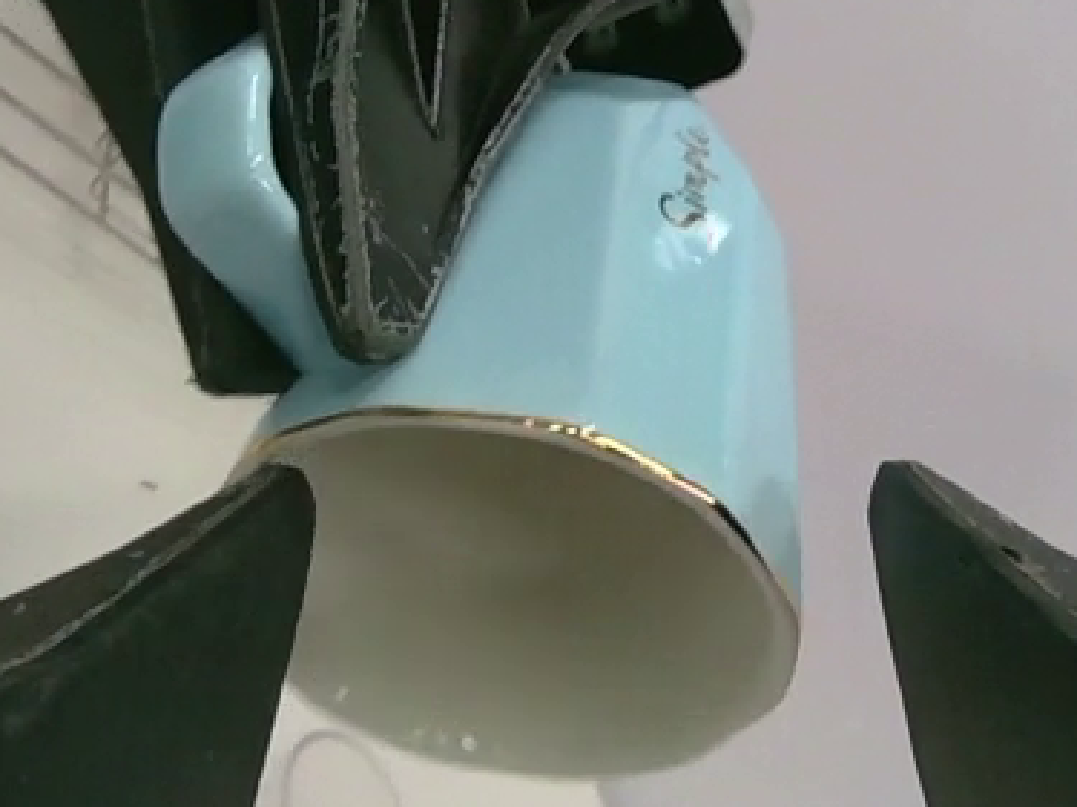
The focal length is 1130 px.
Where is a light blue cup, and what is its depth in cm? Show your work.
Pixel: (552, 584)
Edge pixels: (267, 414), (793, 396)
Apparent size = √((793 − 267)² + (414 − 396)²) = 526 px
Physical size ≈ 7.7 cm
Depth = focal length × physical size ÷ apparent size = 1130 × 7.7 ÷ 526 = 16.5 cm
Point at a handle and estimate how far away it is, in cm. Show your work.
Pixel: (228, 208)
Edge pixels: (176, 230), (291, 202)
Apparent size = √((291 − 176)² + (230 − 202)²) = 118 px
Physical size ≈ 1.5 cm
Depth = focal length × physical size ÷ apparent size = 1130 × 1.5 ÷ 118 = 14.4 cm
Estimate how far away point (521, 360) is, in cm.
14.1
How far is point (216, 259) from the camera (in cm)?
14.0
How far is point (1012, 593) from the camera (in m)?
0.099
